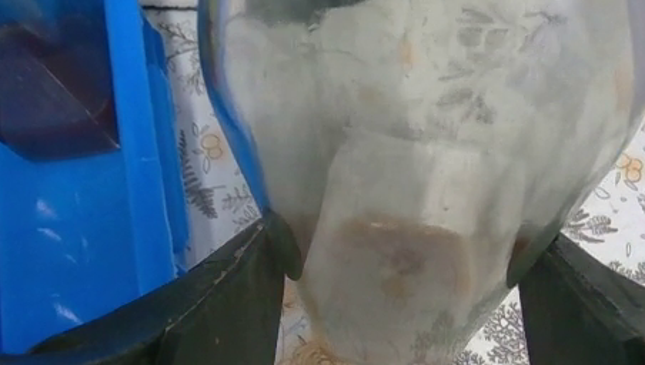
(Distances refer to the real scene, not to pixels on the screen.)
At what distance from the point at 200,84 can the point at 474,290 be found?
252 mm

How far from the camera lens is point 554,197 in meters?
0.089

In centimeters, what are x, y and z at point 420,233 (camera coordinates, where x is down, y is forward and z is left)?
(0.8, 9.3, -1.5)

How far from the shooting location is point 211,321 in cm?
9.4

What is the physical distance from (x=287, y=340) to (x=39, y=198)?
13.5 centimetres

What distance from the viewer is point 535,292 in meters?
0.119

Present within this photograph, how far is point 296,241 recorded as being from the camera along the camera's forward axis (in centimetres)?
10.7

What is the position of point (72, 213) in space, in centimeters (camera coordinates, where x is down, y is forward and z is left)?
(1.4, 30.7, 11.6)

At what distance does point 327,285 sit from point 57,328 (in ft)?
0.720

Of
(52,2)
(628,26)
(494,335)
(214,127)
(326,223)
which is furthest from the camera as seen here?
(214,127)

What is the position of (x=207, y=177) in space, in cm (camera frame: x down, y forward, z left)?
(-0.3, 31.6, 5.5)

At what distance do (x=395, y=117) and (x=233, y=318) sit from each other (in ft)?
0.148

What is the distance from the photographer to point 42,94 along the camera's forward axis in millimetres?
254

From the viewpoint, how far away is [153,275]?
21.8 cm

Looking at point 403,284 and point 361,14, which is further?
point 403,284

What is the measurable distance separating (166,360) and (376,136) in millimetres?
38

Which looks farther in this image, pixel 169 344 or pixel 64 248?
pixel 64 248

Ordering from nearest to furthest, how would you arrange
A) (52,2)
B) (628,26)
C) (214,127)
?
1. (628,26)
2. (52,2)
3. (214,127)

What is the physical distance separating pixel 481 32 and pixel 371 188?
2.7 cm

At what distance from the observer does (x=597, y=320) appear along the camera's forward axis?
0.081m

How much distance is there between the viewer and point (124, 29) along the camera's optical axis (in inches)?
9.65

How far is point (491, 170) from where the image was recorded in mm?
84

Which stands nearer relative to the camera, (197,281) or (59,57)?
(197,281)
